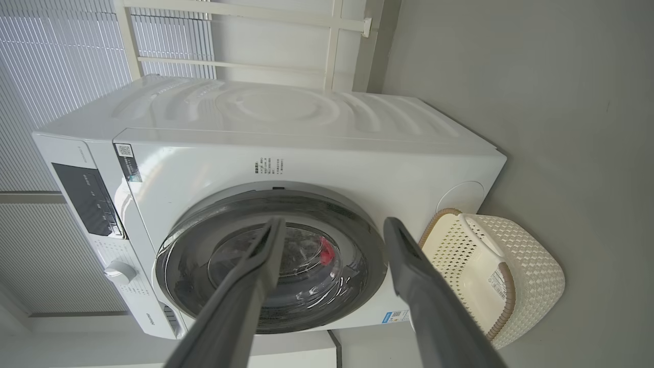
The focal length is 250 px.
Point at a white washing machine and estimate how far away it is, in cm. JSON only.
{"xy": [187, 157], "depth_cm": 41.0}
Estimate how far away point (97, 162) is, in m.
0.393
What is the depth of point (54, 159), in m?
0.382
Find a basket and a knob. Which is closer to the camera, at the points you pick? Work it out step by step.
Basket: pixel (462, 244), depth ≈ 58.0 cm
Knob: pixel (119, 271), depth ≈ 51.5 cm
Depths: 51.5 < 58.0
Answer: knob
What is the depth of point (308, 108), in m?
0.643
